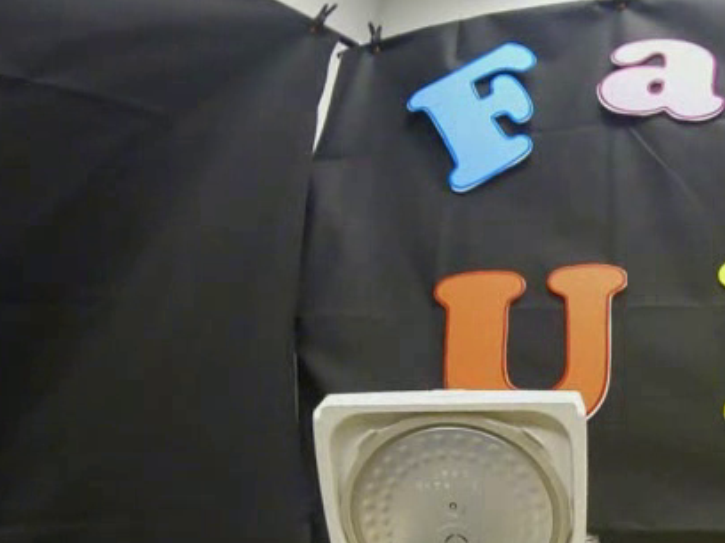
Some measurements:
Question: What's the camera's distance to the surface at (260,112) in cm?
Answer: 112.1 cm

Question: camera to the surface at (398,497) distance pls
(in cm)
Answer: 45.5 cm

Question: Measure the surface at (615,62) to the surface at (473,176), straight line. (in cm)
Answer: 38.5 cm

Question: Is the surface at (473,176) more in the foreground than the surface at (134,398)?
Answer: nope

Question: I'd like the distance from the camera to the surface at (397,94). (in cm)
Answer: 122.1 cm

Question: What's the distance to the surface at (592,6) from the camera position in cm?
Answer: 107.4 cm

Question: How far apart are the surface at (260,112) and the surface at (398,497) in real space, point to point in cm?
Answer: 92.5 cm

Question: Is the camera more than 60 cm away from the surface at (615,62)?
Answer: yep

